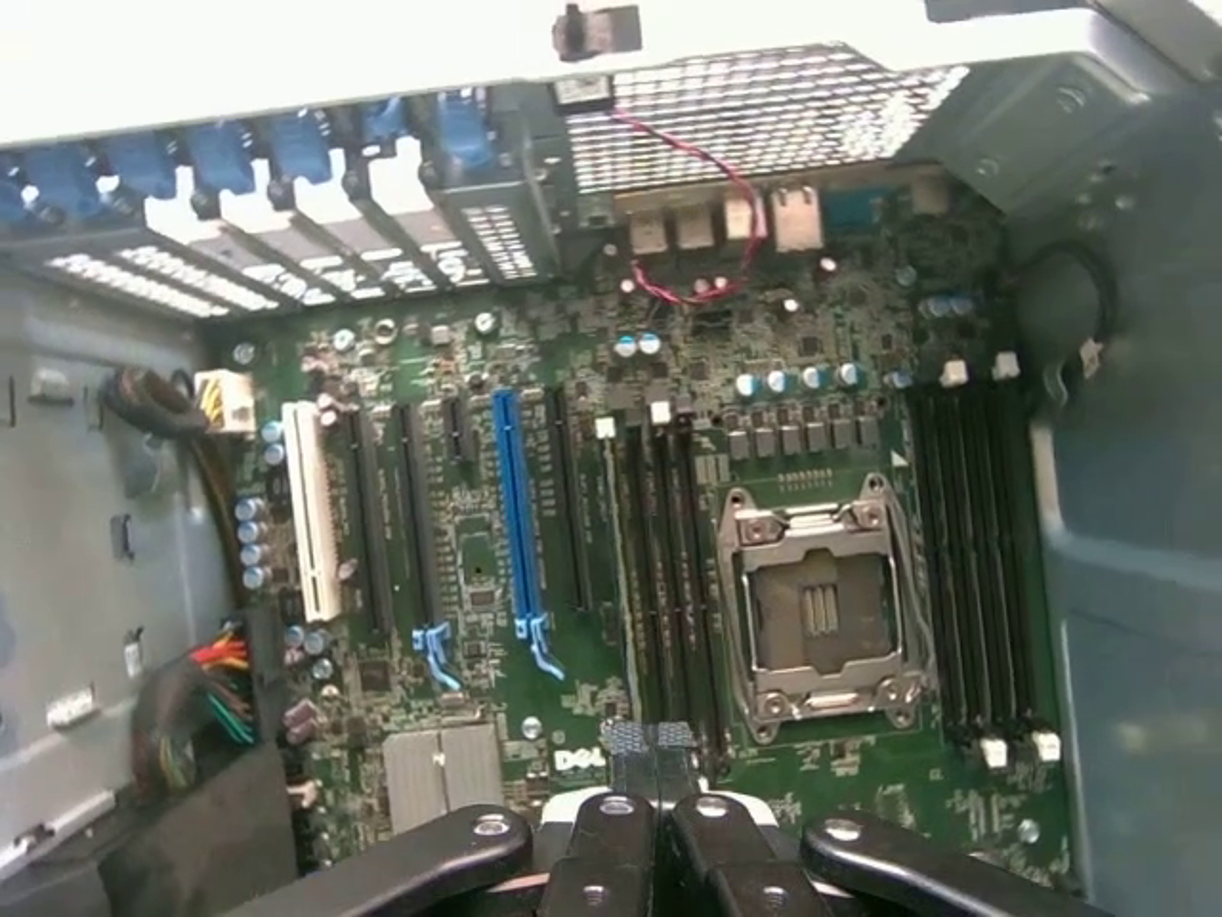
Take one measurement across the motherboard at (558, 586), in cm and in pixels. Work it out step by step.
Actual span ≈ 30.7 cm
Edges: (284, 620), (1033, 529)
Apparent span = √((1033 - 284)² + (620 - 529)²) = 755 px
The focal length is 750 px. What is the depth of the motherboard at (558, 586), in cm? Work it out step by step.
Distance from the camera = focal length · actual span / apparent span = 750 · 30.7 / 755 = 30.5 cm
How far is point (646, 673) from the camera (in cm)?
30.3
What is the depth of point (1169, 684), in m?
0.24
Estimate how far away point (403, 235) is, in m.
0.23
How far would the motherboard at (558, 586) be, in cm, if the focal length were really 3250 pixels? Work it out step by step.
Distance from the camera = focal length · actual span / apparent span = 3250 · 30.7 / 755 = 132.2 cm
